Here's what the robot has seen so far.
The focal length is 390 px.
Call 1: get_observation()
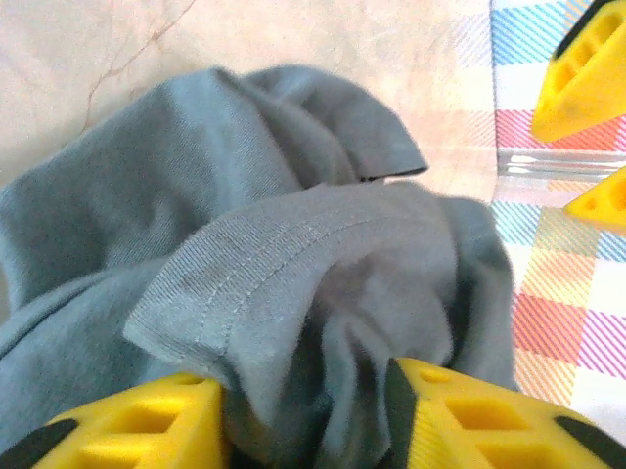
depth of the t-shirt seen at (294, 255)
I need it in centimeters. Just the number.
8.3

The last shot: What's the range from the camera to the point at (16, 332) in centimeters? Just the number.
9.0

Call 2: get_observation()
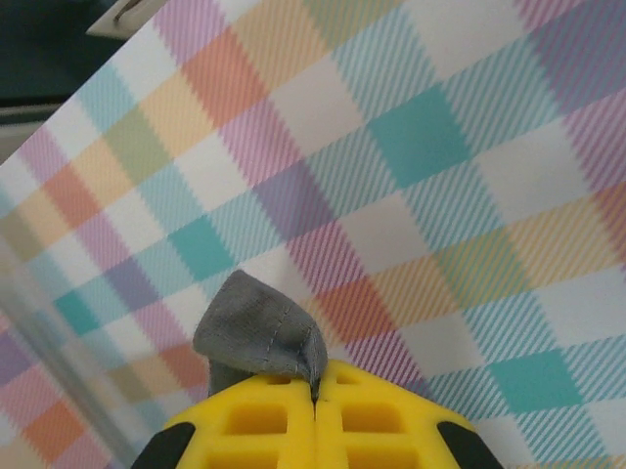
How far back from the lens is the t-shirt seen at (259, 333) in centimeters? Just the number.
8.3

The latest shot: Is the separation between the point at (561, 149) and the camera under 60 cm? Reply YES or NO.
YES

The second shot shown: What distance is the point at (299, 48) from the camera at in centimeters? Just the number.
43.2

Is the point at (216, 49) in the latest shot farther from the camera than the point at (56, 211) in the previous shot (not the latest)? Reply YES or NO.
YES

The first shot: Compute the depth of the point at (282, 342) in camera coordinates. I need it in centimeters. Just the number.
7.6

